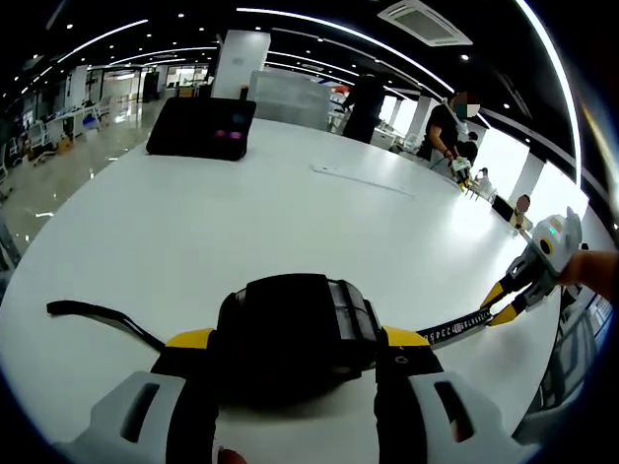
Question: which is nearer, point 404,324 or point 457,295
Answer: point 404,324

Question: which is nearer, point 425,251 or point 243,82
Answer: point 425,251

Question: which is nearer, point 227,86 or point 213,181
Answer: point 213,181

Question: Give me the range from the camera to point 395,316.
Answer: 7 inches

